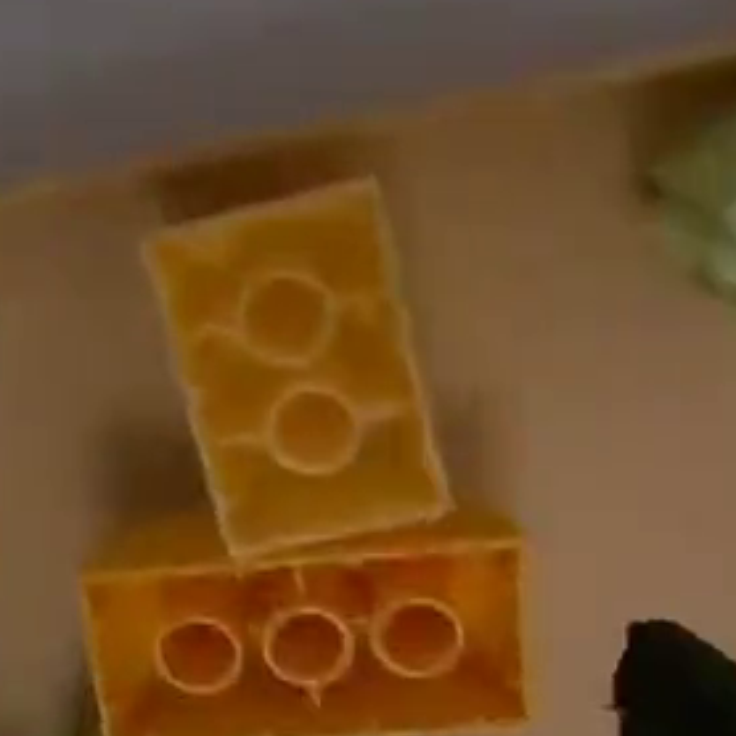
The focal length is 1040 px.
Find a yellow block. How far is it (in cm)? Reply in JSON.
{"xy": [300, 377], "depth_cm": 14.1}
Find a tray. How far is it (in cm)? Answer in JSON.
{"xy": [573, 409], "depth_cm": 16.6}
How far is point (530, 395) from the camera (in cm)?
16.5
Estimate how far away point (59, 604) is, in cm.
17.8
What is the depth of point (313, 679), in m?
0.153
